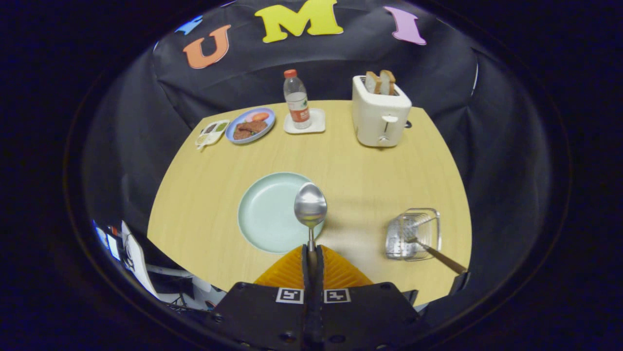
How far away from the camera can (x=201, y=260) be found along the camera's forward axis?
0.281 m

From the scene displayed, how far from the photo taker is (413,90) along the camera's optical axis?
1.799ft

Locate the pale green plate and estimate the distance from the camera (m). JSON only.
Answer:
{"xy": [265, 212], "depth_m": 0.351}

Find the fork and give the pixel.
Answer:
(431,250)

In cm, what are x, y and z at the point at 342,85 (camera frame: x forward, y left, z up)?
(61.3, -12.7, 50.6)

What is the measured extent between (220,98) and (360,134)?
2.662ft

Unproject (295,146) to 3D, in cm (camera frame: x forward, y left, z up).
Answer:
(46.9, 6.2, 11.2)

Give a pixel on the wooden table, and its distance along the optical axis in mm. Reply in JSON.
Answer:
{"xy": [350, 161], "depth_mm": 417}

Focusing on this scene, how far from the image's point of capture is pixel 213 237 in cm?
32.2

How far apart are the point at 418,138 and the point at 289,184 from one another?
0.456 meters

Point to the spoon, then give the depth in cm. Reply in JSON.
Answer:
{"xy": [310, 207], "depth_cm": 15.6}

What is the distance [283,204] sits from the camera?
1.180ft

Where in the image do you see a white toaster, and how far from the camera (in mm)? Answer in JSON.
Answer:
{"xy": [380, 113], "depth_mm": 310}

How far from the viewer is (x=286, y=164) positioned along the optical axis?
432 mm

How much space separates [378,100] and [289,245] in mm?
419

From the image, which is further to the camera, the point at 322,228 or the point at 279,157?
the point at 279,157

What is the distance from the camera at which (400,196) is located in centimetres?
34.3

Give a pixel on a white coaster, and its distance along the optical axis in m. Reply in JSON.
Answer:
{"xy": [316, 124], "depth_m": 0.511}

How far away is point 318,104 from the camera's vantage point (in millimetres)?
599

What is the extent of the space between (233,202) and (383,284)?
1.342ft

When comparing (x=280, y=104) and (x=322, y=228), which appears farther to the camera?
(x=280, y=104)

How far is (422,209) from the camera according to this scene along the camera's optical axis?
30.4 cm

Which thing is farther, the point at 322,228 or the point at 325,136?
the point at 325,136
